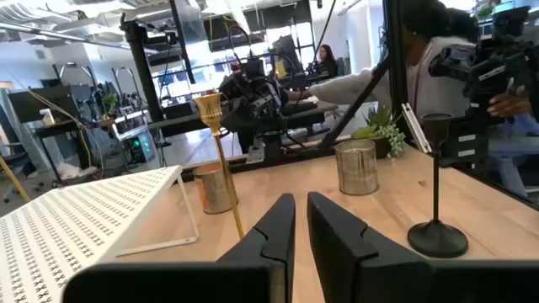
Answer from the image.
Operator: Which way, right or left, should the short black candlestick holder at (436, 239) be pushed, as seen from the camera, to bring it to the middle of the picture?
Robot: left
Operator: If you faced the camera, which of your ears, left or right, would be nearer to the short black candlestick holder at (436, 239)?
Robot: left
